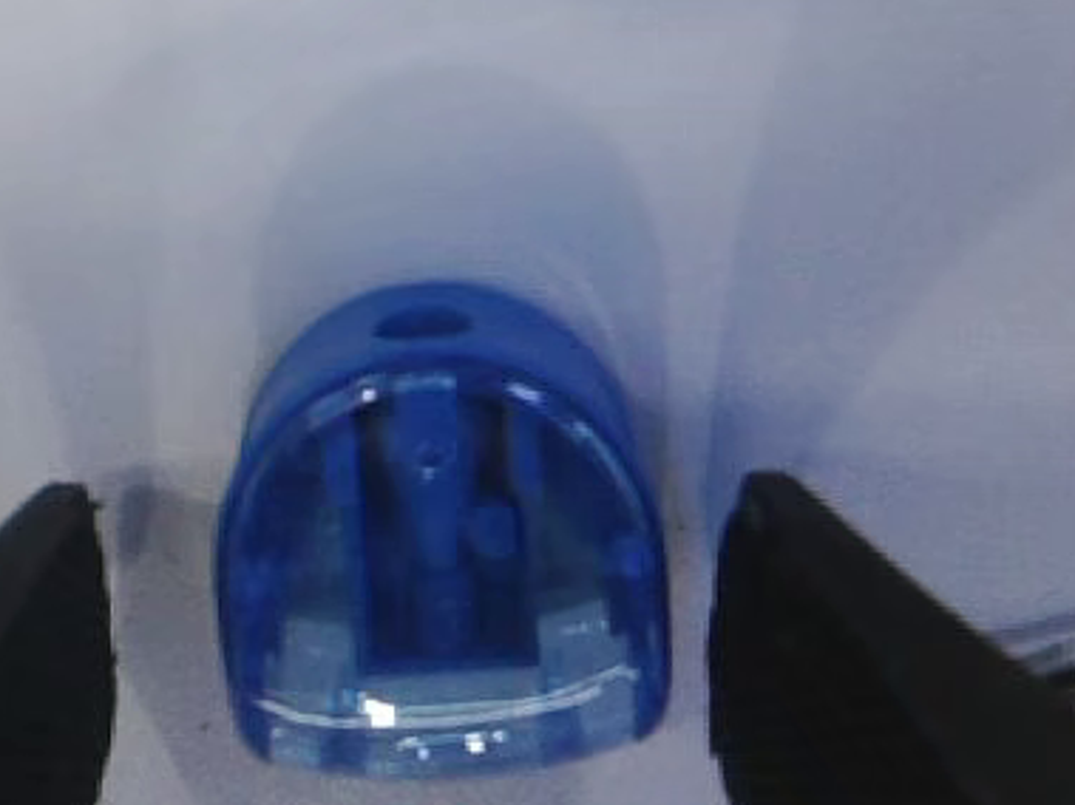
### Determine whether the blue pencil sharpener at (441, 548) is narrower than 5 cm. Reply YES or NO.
YES

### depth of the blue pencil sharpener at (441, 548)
I'd say 11.1 cm.

